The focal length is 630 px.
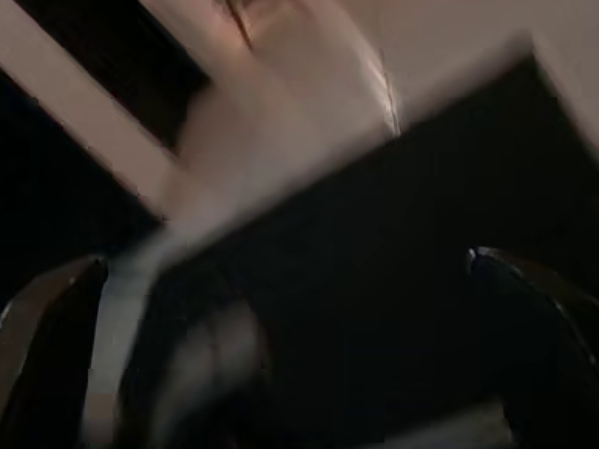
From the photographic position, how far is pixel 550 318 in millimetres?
93

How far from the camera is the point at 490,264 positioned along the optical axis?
11.1cm

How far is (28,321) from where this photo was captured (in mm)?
82

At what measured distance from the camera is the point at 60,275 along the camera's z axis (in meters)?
0.095

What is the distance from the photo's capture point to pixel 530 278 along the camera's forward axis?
3.90 inches
